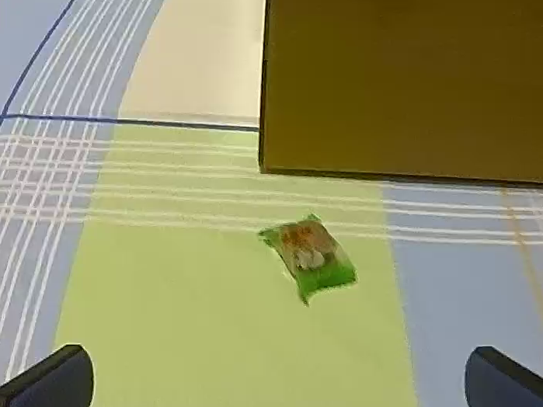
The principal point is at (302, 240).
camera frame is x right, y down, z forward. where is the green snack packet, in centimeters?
1.2, 2.0, 24.7
